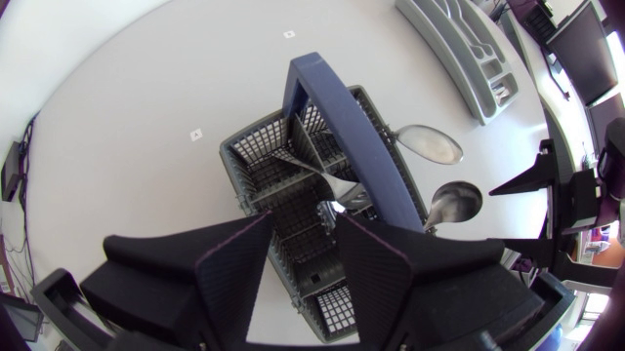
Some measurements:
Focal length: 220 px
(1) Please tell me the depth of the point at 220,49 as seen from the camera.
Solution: ~33.4 cm
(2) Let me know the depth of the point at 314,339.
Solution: ~25.8 cm
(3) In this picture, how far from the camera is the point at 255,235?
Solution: ~8.7 cm
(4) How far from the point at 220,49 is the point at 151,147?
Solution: ~20.3 cm
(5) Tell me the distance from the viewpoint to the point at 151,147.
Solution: ~29.3 cm
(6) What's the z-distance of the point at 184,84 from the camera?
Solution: ~31.7 cm
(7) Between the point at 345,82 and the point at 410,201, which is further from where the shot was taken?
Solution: the point at 345,82
